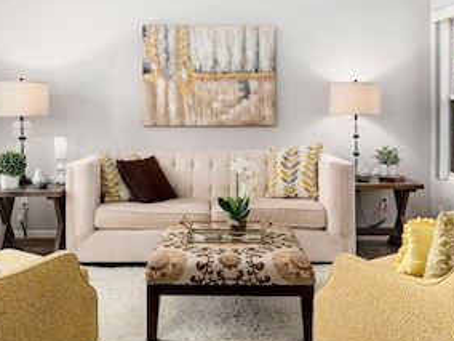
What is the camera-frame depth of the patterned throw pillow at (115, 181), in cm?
443.8
